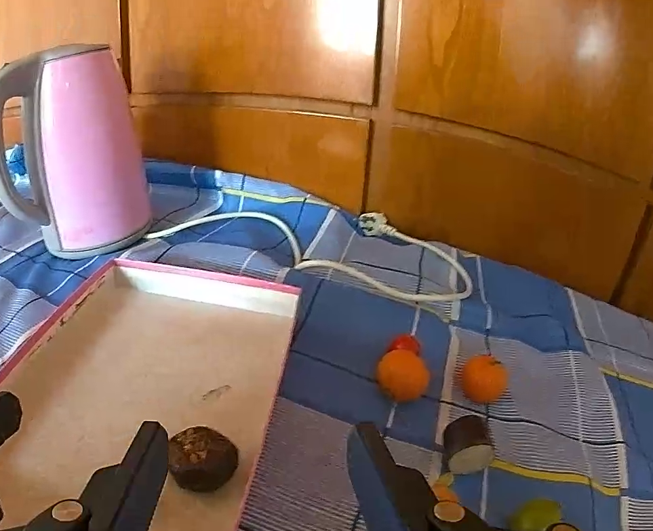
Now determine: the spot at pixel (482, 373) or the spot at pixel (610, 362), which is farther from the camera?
the spot at pixel (610, 362)
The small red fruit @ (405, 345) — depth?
314 mm
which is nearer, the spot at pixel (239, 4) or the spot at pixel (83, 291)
the spot at pixel (83, 291)
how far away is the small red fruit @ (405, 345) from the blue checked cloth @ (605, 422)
198 mm
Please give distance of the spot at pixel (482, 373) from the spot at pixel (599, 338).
217 mm
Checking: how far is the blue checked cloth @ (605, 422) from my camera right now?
283 mm
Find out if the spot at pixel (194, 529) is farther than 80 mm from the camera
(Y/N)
Y
